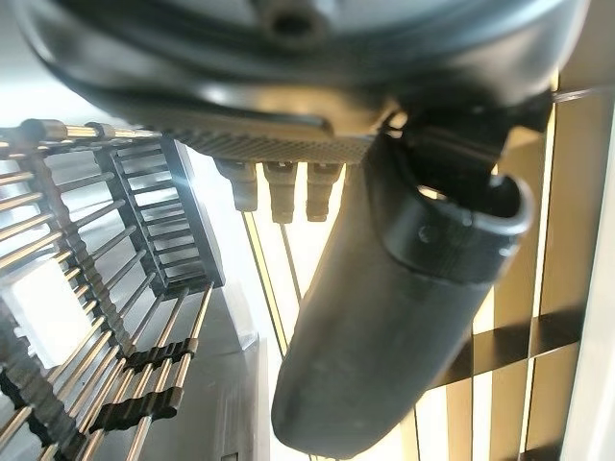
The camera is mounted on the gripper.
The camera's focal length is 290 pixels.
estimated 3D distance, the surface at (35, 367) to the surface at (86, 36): 0.201 meters
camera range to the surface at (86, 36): 0.044 meters
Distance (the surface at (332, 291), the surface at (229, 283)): 0.369 meters
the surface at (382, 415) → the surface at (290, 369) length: 0.024 meters
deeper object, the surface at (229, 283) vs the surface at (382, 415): the surface at (229, 283)
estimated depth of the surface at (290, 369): 0.071 meters
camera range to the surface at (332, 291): 0.058 meters
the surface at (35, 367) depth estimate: 0.164 meters
